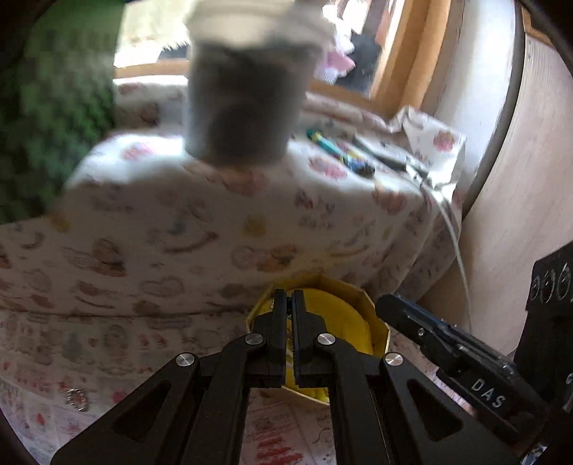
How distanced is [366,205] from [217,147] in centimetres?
11.0

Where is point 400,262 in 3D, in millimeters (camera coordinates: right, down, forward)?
(133, 27, 227)

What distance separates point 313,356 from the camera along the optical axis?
0.243 feet

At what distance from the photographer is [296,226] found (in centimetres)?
14.5

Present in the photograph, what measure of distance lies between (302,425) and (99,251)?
0.197 m

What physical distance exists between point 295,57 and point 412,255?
218 millimetres

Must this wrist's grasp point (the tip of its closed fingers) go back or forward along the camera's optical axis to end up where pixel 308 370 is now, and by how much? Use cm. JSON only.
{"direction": "back", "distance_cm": 6.4}

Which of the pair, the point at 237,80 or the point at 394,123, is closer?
the point at 237,80

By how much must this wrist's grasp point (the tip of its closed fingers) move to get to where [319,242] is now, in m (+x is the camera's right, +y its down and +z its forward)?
(0.027, -0.032, 0.035)

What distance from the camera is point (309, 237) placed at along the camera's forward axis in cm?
15.7

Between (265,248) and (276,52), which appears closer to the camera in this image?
(276,52)

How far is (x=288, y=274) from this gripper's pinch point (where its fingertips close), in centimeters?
6.2

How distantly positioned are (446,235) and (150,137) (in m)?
0.349

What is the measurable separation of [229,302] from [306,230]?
10.0 centimetres

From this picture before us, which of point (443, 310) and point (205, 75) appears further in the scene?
point (443, 310)

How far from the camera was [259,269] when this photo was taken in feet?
0.569

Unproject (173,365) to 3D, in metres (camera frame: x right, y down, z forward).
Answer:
(-0.039, 0.044, 0.060)

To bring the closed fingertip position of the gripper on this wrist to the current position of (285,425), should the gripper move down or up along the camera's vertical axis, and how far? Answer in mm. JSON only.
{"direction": "down", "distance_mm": 114}

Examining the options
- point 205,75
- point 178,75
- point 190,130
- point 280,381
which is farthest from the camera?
point 178,75

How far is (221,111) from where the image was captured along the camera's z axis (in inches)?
3.98

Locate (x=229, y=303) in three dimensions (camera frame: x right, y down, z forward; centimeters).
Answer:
(-5.2, 6.0, 19.2)

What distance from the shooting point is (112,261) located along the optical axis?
4.50 inches

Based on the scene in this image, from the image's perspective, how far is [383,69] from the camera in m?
0.229

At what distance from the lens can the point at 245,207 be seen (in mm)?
123

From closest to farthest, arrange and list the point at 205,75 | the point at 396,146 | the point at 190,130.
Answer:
1. the point at 205,75
2. the point at 190,130
3. the point at 396,146

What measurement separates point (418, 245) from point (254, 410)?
0.225m

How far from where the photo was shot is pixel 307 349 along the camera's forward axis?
0.074 meters
